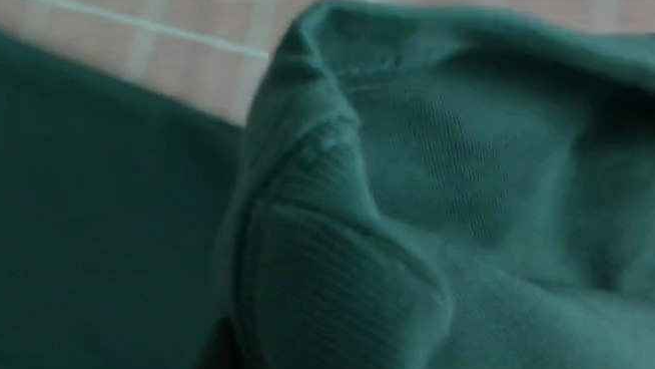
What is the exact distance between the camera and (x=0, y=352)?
13.52 inches

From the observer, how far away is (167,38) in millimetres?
392

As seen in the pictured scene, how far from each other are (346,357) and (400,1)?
33.5 cm

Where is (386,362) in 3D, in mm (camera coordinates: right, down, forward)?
(5, 17, 87)

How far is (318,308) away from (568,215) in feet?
0.416

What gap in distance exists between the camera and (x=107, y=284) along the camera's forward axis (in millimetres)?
353

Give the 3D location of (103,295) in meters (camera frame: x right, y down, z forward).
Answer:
(-0.087, 0.043, 0.352)

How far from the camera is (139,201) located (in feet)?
1.194

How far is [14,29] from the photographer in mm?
386

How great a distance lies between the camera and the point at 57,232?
357mm

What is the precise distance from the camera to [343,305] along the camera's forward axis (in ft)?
0.291

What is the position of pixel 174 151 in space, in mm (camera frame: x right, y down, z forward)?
(-63, -13, 371)

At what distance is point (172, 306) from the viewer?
1.158 ft

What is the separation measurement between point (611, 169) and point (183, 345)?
0.655ft

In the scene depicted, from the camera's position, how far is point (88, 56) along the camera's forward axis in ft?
1.265

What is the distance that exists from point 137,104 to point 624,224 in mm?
230
